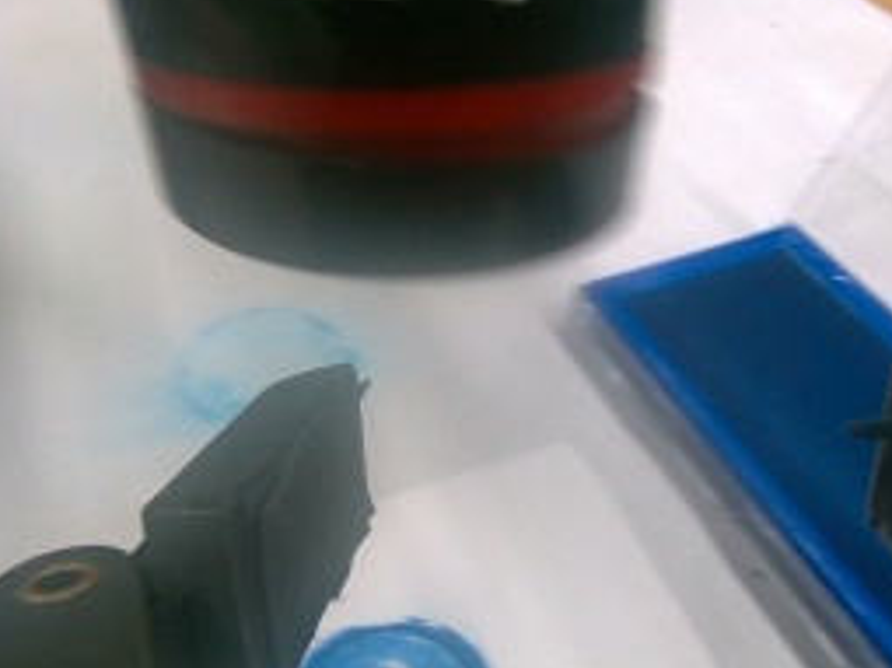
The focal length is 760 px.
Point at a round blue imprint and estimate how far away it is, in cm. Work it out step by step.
Location: (264, 344)
Edge pixels: (180, 385), (335, 329)
Size in the image = √((335 - 180)² + (385 - 329)²) = 165 px
Actual size ≈ 4.4 cm
Distance = focal length · actual size / size in the image = 760 · 4.4 / 165 = 20.3 cm
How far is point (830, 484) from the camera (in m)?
0.189
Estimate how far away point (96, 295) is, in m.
0.224
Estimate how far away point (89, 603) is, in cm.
6.1
